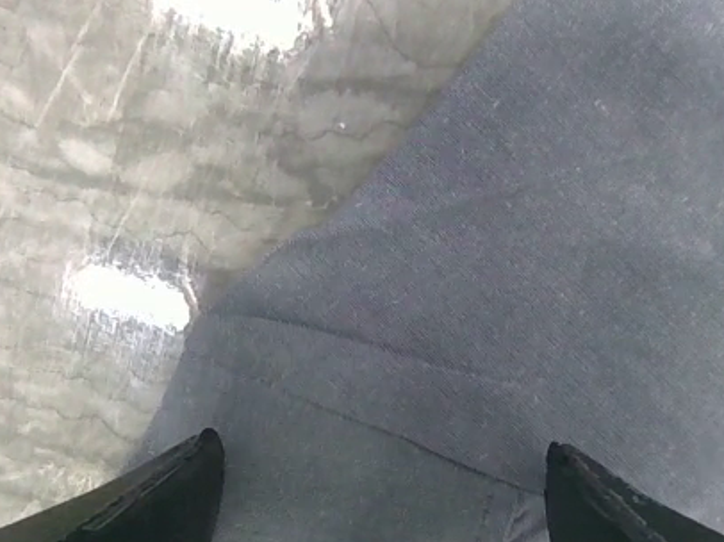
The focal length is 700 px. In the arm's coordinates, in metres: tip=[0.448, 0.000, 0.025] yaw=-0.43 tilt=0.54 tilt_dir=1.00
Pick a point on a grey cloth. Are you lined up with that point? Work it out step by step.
Grey cloth: at (671, 243)
Going straight down, the gripper lands at: (379, 435)
Offset right in the image ≈ 0.060 m
Offset up in the image ≈ 0.044 m
Image right, in the arm's axes = (cos(yaw), sin(yaw)) = (cos(-0.43), sin(-0.43)) = (0.909, -0.417)
Image up, in the arm's axes = (-sin(yaw), cos(yaw)) = (0.417, 0.909)
Move = offset right × image right + offset up × image up = 0.060 × (0.909, -0.417) + 0.044 × (0.417, 0.909) = (0.073, 0.015) m
Goal = tip + move = (0.448, 0.000) + (0.073, 0.015) = (0.521, 0.015) m
Distance to move = √(0.073² + 0.015²) = 0.075 m
Lined up (within 0.02 m)? 0.075 ≥ 0.02, so no
